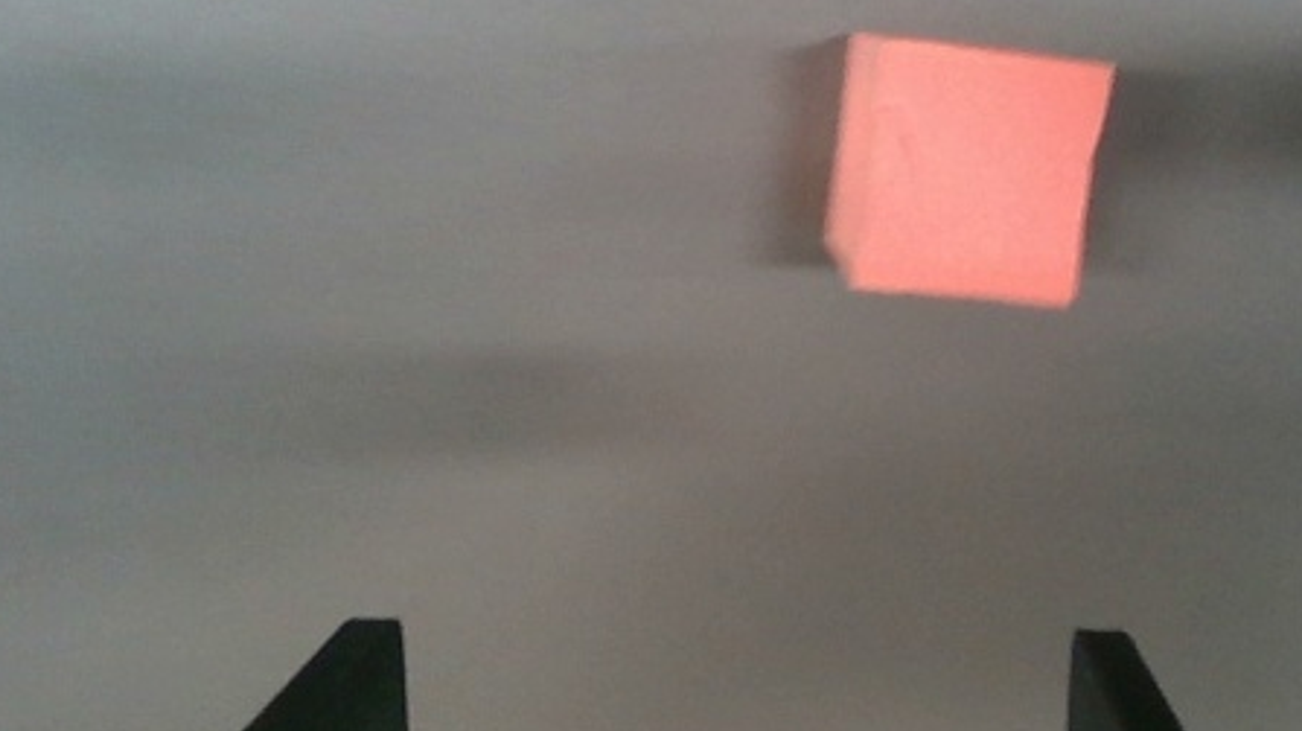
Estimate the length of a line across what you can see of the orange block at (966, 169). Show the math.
Actual size ≈ 6.0 cm
Endpoints: (951, 295), (982, 50)
Size in the image = √((982 − 951)² + (295 − 50)²) = 247 px
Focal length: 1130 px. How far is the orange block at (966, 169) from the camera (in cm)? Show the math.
Distance from the camera = focal length × actual size ÷ size in the image = 1130 × 6.0 ÷ 247 = 27.4 cm
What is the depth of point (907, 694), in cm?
37.7
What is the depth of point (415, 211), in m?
0.326
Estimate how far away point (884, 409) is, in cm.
35.2
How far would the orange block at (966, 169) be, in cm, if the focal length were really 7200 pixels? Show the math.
Distance from the camera = focal length × actual size ÷ size in the image = 7200 × 6.0 ÷ 247 = 174.9 cm
